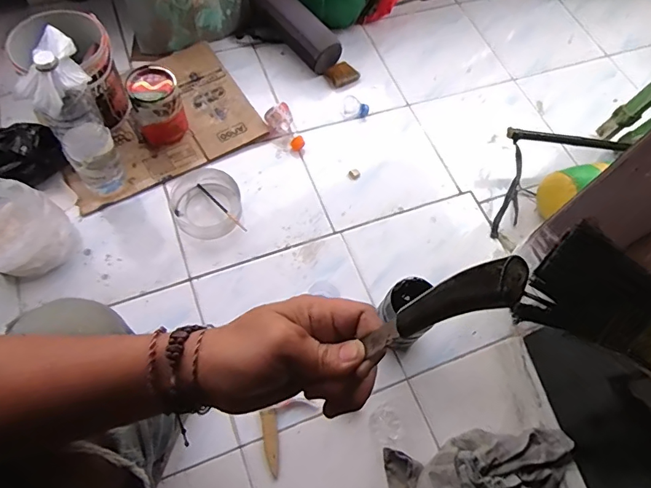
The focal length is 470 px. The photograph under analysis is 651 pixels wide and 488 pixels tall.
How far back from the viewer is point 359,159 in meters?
1.05

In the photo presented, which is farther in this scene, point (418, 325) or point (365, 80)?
point (365, 80)

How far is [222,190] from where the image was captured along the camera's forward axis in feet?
3.22

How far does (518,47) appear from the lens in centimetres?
125.9

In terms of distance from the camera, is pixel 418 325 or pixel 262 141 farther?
pixel 262 141

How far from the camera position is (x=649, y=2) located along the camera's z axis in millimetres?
1422

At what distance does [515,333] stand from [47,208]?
35.52 inches

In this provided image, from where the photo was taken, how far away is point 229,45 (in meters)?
1.18

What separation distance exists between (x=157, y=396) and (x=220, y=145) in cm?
81.5

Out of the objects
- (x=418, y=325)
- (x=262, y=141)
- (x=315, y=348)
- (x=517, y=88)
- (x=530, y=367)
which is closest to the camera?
(x=418, y=325)

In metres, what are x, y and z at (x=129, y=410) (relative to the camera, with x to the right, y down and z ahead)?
(-0.127, 0.108, 0.298)

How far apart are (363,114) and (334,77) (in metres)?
0.13

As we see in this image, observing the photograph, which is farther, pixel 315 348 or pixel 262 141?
pixel 262 141

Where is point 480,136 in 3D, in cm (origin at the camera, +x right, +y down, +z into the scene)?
(36.3, -25.3, 110.9)

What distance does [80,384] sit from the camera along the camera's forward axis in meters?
0.28

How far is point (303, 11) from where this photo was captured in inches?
43.38

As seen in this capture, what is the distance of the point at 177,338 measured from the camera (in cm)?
28.9

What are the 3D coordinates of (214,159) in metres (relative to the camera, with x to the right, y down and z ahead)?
(-0.247, -0.187, 1.025)

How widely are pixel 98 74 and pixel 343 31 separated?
0.60 meters

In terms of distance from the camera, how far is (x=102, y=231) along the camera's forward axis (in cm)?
94.9

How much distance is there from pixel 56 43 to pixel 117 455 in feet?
2.10

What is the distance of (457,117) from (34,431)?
3.493 feet

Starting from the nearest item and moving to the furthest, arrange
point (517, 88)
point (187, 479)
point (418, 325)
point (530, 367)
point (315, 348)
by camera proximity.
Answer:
point (418, 325)
point (315, 348)
point (187, 479)
point (530, 367)
point (517, 88)
